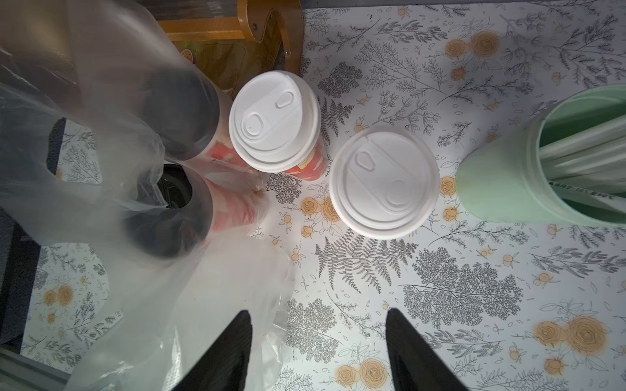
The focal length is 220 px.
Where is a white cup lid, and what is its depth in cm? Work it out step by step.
Position in the image: (383, 189)
Opposite edges: (329, 183), (438, 183)
Size in pixels = 438 - 329 = 109 px
Actual size: about 8.5 cm
Distance from the camera = focal length * actual size / size in pixels = 220 * 8.5 / 109 = 17.2 cm
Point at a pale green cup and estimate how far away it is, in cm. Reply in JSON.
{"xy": [505, 190], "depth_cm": 22.5}
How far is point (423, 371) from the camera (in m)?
0.063
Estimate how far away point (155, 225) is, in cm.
17.1
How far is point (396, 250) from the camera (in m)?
0.338
